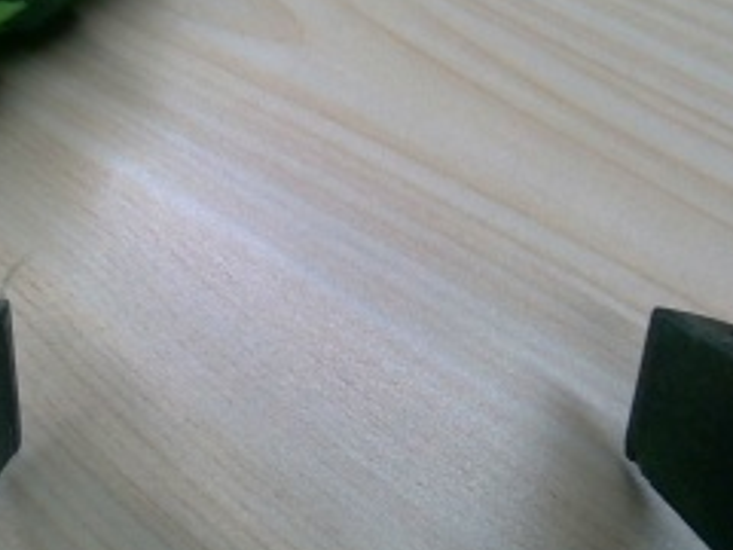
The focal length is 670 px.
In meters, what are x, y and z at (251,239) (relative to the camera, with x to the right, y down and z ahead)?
(-0.021, -0.006, 0.118)

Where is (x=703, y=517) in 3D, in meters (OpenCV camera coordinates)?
(0.037, 0.027, 0.080)

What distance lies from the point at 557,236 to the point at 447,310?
2.6 cm

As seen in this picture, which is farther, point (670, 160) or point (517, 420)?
point (670, 160)

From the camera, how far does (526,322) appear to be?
11.8 cm

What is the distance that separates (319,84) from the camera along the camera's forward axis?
0.450 feet

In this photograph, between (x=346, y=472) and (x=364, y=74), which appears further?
(x=364, y=74)

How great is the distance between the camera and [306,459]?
3.98 inches

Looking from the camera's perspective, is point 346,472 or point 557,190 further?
point 557,190

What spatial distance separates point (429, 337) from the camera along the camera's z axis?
11.4cm

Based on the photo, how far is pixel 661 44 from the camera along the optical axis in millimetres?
154

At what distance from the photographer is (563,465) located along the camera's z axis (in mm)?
107

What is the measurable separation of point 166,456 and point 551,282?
0.07 meters

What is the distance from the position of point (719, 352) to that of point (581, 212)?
5.7 centimetres

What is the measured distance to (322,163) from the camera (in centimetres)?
12.8

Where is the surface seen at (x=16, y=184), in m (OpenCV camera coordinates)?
(-0.066, -0.017, 0.116)

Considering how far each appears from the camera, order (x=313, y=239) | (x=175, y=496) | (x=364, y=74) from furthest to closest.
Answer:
(x=364, y=74)
(x=313, y=239)
(x=175, y=496)

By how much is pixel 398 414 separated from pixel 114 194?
0.212ft

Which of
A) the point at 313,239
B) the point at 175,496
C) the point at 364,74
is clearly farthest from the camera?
the point at 364,74

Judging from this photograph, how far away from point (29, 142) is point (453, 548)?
0.342 ft

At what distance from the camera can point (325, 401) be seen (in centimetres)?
10.6

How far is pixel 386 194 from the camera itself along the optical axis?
12.6 centimetres

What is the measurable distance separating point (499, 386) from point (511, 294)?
0.02 meters
